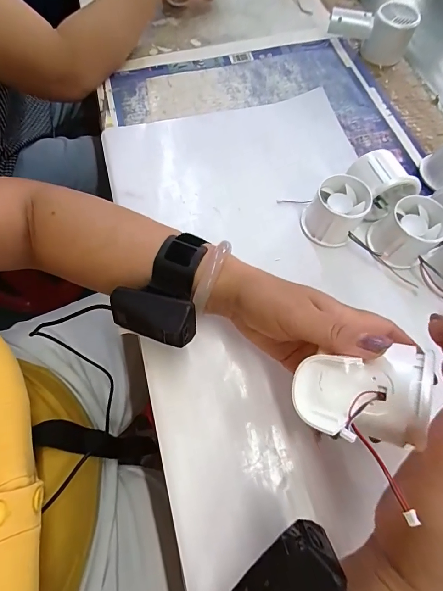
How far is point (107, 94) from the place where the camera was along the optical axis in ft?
1.39

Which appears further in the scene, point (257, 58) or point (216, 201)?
point (257, 58)

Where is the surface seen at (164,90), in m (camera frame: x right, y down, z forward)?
(-0.076, -0.273, 0.431)

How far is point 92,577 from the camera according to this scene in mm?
348

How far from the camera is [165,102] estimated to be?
1.388 ft

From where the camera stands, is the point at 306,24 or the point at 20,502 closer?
the point at 20,502

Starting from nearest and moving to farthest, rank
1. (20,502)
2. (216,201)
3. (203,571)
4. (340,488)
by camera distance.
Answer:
1. (20,502)
2. (203,571)
3. (340,488)
4. (216,201)

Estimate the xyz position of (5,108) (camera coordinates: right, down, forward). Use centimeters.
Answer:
(-35.4, -30.6, 52.0)

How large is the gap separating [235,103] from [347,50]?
8.25 inches

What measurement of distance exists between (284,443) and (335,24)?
530mm

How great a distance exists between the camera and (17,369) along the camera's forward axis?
0.803 ft

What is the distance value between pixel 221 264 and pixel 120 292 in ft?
0.28

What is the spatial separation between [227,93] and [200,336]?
0.33m

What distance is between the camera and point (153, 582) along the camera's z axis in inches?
15.05

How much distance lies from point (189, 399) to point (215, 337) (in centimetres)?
5.8

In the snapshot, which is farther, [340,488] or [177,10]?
[177,10]

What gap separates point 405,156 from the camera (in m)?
0.42

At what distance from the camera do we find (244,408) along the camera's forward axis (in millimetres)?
302

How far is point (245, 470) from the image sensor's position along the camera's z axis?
0.940 ft

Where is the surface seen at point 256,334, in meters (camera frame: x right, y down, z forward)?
(0.027, 0.030, 0.280)

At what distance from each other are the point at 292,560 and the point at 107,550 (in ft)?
0.83

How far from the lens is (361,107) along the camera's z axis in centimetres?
44.2

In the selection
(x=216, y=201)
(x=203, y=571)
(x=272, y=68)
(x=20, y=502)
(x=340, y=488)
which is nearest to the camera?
(x=20, y=502)
